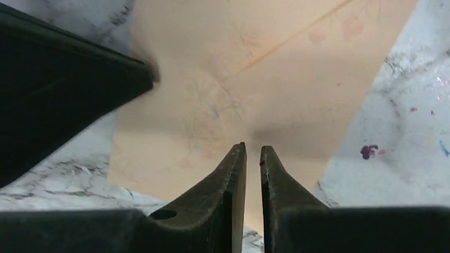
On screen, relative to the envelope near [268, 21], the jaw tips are lower.
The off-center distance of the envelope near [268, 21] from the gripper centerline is 0.7 centimetres right.
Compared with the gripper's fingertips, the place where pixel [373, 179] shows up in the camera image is lower.
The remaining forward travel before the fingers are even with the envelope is 3.8 centimetres.
